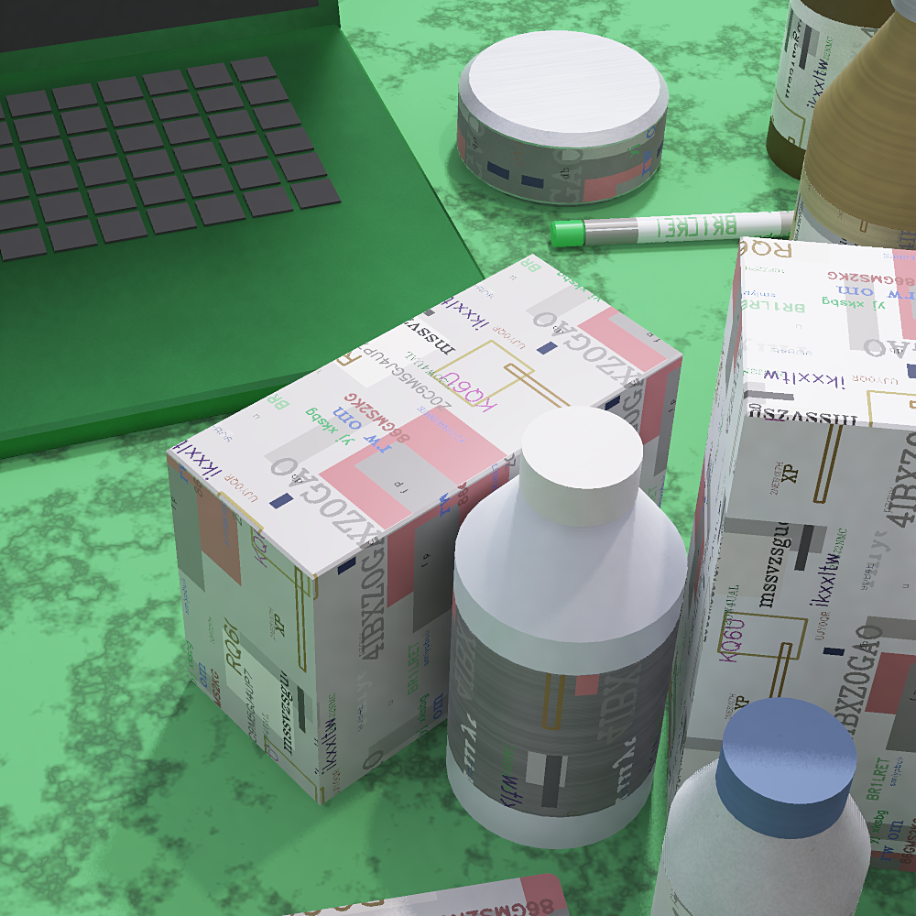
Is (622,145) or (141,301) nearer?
(141,301)

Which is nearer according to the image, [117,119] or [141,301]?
[141,301]

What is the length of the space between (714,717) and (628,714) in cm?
2.3

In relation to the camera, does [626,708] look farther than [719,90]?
No

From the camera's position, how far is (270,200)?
724 mm

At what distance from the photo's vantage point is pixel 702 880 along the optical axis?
1.405 ft

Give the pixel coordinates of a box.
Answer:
(382,508)

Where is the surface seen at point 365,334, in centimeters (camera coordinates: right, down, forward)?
(-3.3, -4.4, 66.7)

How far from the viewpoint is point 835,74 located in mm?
729

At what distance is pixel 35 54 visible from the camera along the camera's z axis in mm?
787

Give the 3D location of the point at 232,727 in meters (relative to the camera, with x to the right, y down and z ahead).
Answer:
(-0.067, 0.080, 0.551)

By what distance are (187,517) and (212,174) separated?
261mm

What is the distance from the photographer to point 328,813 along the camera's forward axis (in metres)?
0.53

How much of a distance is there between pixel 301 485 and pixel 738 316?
4.86 inches

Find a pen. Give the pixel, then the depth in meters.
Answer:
(670, 228), 0.727 meters

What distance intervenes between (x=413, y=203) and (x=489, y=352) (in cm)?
20.7

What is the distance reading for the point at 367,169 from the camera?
74.3cm

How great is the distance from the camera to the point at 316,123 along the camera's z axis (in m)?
0.77

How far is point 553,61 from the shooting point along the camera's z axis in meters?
0.76
